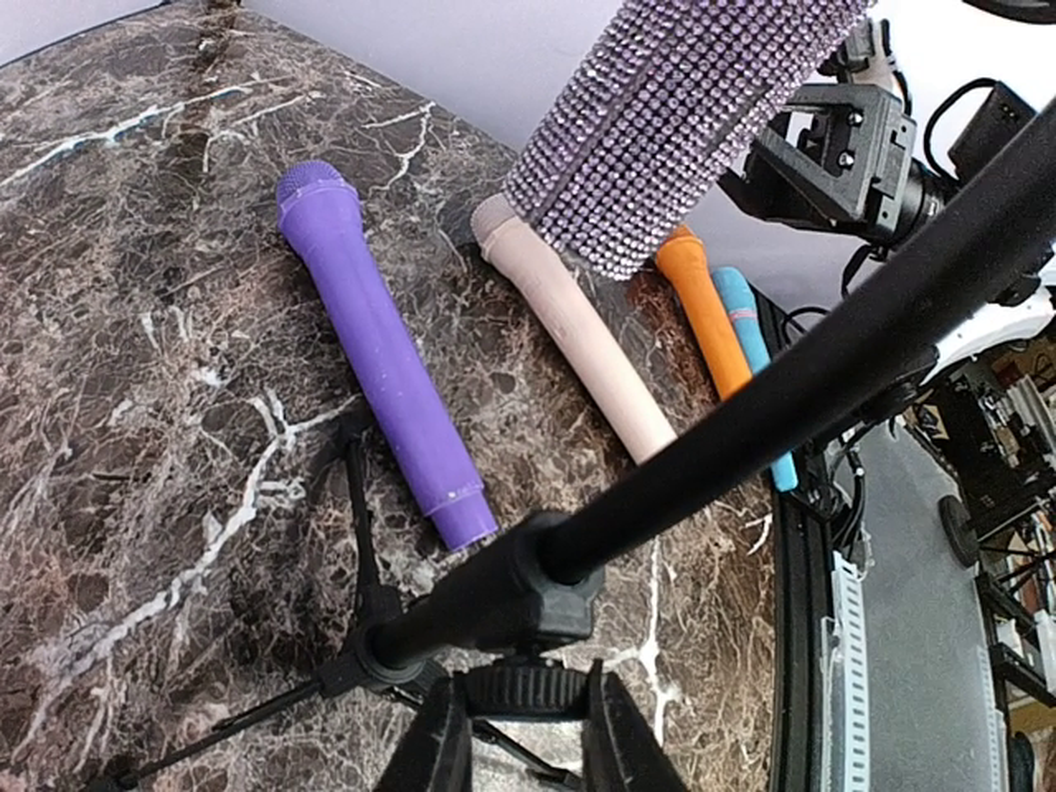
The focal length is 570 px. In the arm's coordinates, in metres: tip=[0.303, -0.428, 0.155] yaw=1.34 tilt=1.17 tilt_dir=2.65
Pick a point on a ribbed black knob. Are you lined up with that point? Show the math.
Ribbed black knob: at (525, 687)
Where the gripper would land if it went straight down: (344, 733)
Gap right in the image ≈ -0.006 m, after correcting for the viewing angle (in raw pixels, the point is right of the landing spot)
Gap up in the image ≈ 0.001 m
Image right, in the arm's axes = (cos(yaw), sin(yaw)) = (cos(1.34), sin(1.34)) = (0.229, 0.973)
Image up, in the arm's axes = (-sin(yaw), cos(yaw)) = (-0.973, 0.229)
Move = gap right · image right + gap up · image up = -0.006 · (0.229, 0.973) + 0.001 · (-0.973, 0.229) = (-0.002, -0.006) m
Goal = tip + move = (0.303, -0.428) + (-0.002, -0.006) = (0.301, -0.434) m
Distance to move = √((-0.002)² + (-0.006)²) = 0.006 m
Lined up (within 0.02 m)? 0.006 < 0.02, so yes
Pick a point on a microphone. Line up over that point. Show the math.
Microphone: at (693, 116)
Where the gripper would land if it went straight down: (344, 733)
Gap right in the image ≈ -0.007 m, after correcting for the viewing angle (in raw pixels, the point is right of the landing spot)
Gap up in the image ≈ 0.081 m
Image right, in the arm's axes = (cos(yaw), sin(yaw)) = (cos(1.34), sin(1.34)) = (0.229, 0.973)
Image up, in the arm's axes = (-sin(yaw), cos(yaw)) = (-0.973, 0.229)
Move = gap right · image right + gap up · image up = -0.007 · (0.229, 0.973) + 0.081 · (-0.973, 0.229) = (-0.080, 0.012) m
Goal = tip + move = (0.303, -0.428) + (-0.080, 0.012) = (0.223, -0.416) m
Distance to move = √((-0.080)² + 0.012²) = 0.081 m
Lined up already (within 0.02 m)? 0.081 ≥ 0.02, so no
